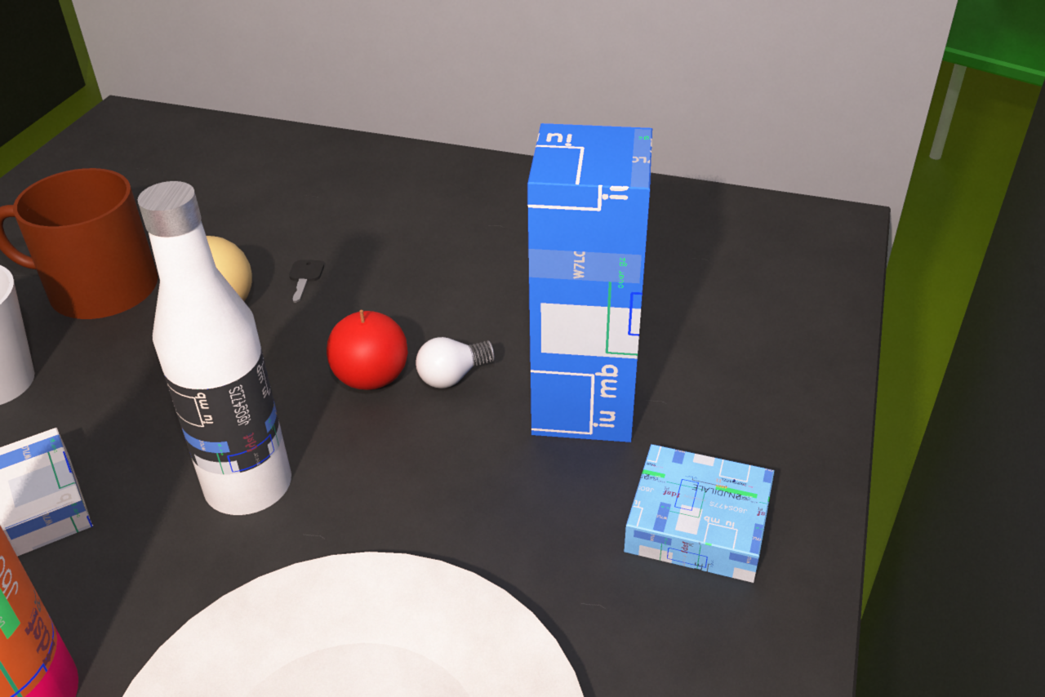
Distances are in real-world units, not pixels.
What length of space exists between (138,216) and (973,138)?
2456 millimetres

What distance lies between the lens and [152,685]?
571 millimetres

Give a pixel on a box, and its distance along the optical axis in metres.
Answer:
[700, 512], 0.644 metres

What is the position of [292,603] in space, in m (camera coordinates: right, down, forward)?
(-0.138, 0.153, 0.615)

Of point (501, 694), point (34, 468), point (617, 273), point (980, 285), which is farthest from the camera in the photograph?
point (980, 285)

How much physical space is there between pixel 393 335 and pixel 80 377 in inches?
9.96

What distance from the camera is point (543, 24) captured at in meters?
0.945

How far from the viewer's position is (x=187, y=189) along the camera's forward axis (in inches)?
22.11

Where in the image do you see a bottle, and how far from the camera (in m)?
(212, 361), 0.598 m

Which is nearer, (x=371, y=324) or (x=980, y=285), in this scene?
(x=371, y=324)

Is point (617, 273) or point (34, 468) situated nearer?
point (617, 273)

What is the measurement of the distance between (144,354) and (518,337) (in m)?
0.297

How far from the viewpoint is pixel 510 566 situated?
0.649m

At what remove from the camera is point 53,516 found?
657 mm

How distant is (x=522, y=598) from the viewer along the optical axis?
24.81 inches

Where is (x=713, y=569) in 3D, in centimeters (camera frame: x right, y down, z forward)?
(11.9, 13.8, 63.9)

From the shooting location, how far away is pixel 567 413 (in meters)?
0.718

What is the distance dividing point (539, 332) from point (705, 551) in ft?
0.573

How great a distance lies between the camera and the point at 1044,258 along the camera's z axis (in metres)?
0.741
